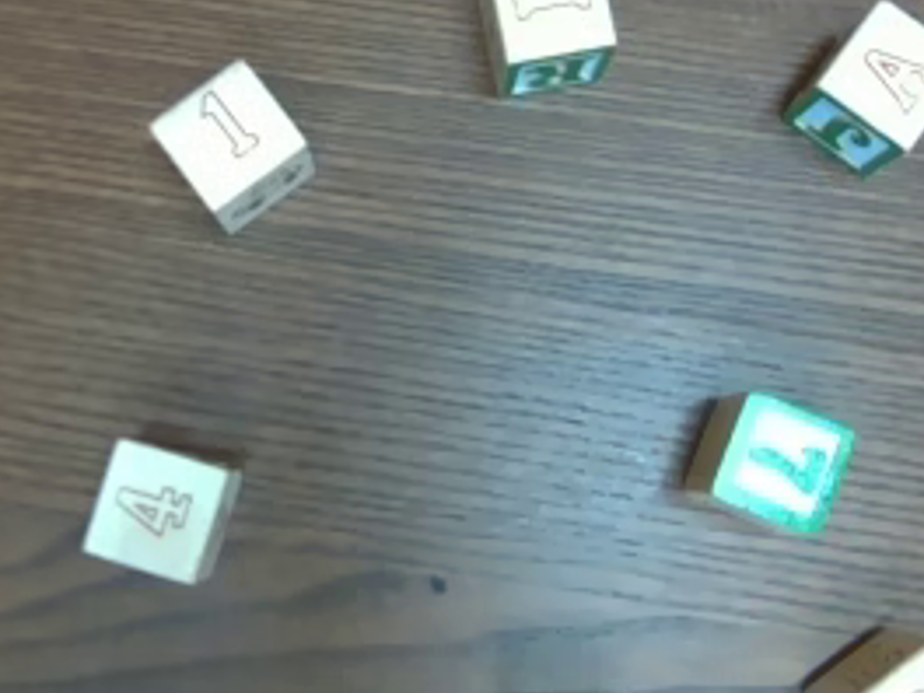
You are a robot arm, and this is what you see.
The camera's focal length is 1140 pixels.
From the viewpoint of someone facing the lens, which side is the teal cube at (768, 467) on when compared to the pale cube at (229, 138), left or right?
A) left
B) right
A
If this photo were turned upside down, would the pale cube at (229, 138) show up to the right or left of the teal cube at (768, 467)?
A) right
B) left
A
